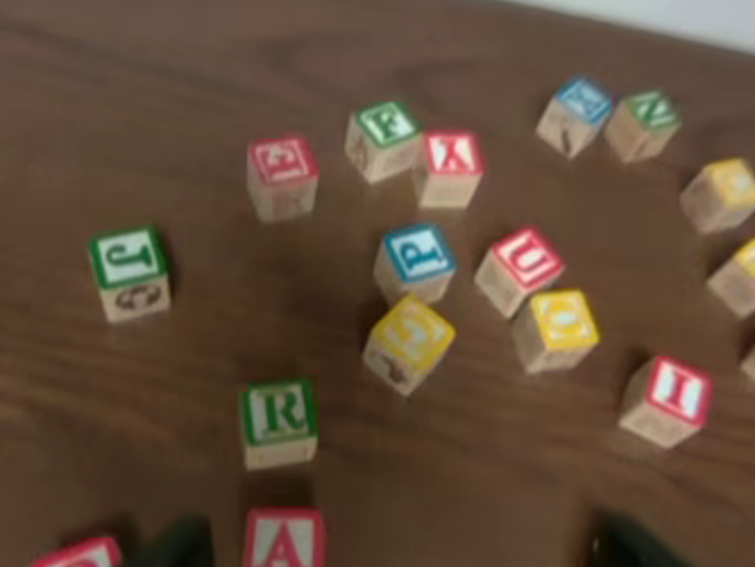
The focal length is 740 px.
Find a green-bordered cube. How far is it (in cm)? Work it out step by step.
Location: (280, 404)
Edge pixels: (274, 382), (284, 463)
Size in the image = √((284 − 274)² + (463 − 382)²) = 82 px
Physical size ≈ 3.5 cm
Depth = focal length × physical size ÷ size in the image = 740 × 3.5 ÷ 82 = 31.6 cm
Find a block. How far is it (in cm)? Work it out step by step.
Location: (128, 257)
Edge pixels: (121, 232), (142, 316)
Size in the image = √((142 − 121)² + (316 − 232)²) = 87 px
Physical size ≈ 4.0 cm
Depth = focal length × physical size ÷ size in the image = 740 × 4.0 ÷ 87 = 34.0 cm
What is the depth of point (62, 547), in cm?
29.8
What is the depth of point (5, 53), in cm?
41.6
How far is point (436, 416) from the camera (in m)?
0.36
